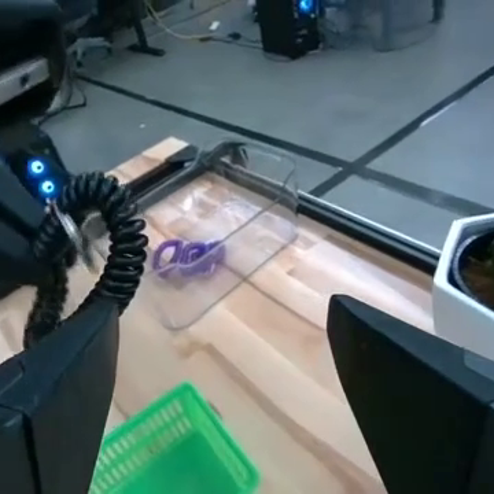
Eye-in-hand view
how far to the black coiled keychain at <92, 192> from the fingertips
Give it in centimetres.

Around 5.0 centimetres

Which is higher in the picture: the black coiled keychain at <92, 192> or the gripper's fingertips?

The black coiled keychain at <92, 192>

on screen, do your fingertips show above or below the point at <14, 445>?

Above

